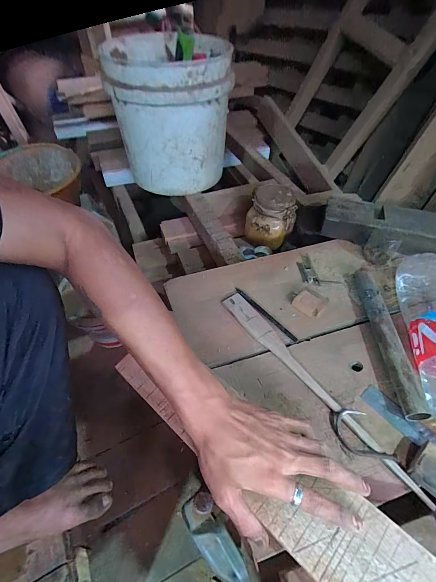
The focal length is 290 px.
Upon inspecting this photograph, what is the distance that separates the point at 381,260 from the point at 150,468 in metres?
0.92

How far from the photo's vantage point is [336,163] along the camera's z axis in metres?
1.00

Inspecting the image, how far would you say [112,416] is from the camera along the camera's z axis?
1.07m

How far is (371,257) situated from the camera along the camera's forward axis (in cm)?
57.7

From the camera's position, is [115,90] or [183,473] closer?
[115,90]

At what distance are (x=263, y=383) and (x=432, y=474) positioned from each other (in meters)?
0.21

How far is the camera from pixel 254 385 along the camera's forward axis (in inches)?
16.38

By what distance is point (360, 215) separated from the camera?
58.9 cm

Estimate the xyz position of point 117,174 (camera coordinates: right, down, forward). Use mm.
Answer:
(-387, -447, 1132)

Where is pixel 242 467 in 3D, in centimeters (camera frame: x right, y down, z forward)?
(2.4, 17.1, 28.6)

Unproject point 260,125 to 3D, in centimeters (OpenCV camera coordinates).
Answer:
(22.7, -87.5, 156.2)

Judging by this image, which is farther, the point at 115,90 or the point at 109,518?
the point at 109,518

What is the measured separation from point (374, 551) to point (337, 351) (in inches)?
9.46

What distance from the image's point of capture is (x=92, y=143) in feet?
4.39

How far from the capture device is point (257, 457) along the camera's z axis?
28.7 cm

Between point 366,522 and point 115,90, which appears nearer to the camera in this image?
point 366,522

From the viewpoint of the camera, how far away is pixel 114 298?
294 mm

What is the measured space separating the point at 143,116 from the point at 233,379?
60.1 centimetres

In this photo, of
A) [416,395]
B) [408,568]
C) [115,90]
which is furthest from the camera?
[115,90]

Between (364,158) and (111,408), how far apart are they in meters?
1.25

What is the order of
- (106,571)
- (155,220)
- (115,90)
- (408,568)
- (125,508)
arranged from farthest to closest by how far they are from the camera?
(155,220) > (125,508) > (106,571) > (115,90) > (408,568)

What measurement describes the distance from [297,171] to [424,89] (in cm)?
45.1

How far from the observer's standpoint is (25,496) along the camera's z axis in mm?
406
